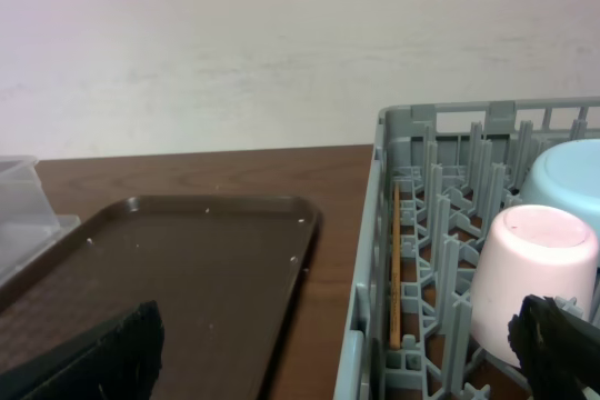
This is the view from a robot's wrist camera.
> side-to-side offset of the chopstick @ (x=395, y=261) from fingertips
Report lengths in cm. Count right as positive.
5.6
> In the approach direction, what's the distance between the fingertips and the chopstick @ (x=395, y=261), in cm?
20.7
